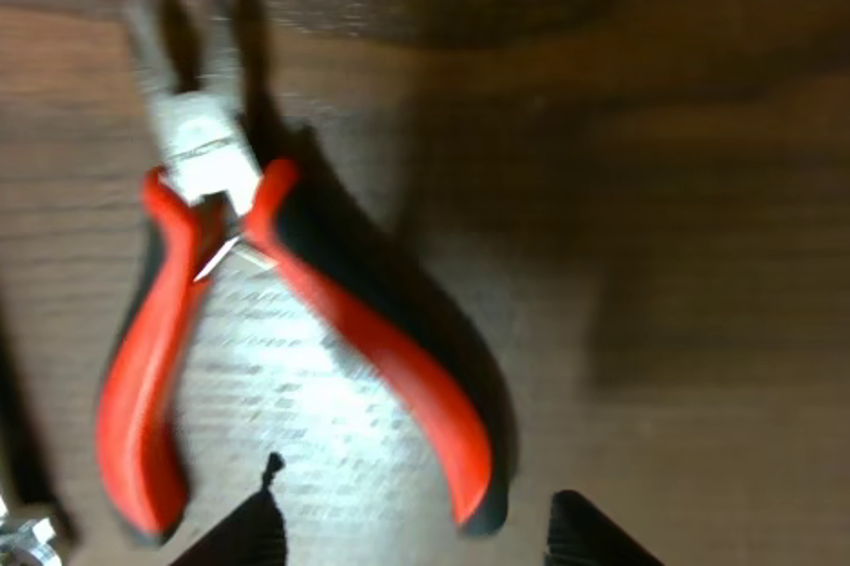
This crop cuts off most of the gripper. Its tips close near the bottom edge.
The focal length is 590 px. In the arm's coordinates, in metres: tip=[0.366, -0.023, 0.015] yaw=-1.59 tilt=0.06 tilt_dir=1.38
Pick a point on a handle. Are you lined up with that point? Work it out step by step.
Handle: pixel (336, 274)
Spot straight below the gripper: (420, 440)
Gap right in the picture ≈ -0.014 m
Gap up in the picture ≈ 0.040 m
Picture right, in the arm's axes = (cos(yaw), sin(yaw)) = (cos(-1.59), sin(-1.59)) = (-0.019, -1.000)
Picture up, in the arm's axes = (-sin(yaw), cos(yaw)) = (1.000, -0.019)
Move = gap right × picture right + gap up × picture up = -0.014 × (-0.019, -1.000) + 0.040 × (1.000, -0.019) = (0.040, 0.013) m
New position = tip + move = (0.366, -0.023) + (0.040, 0.013) = (0.406, -0.010) m
Distance to move = √(0.040² + 0.013²) = 0.042 m
Lined up (within 0.02 m)? 0.042 ≥ 0.02, so no
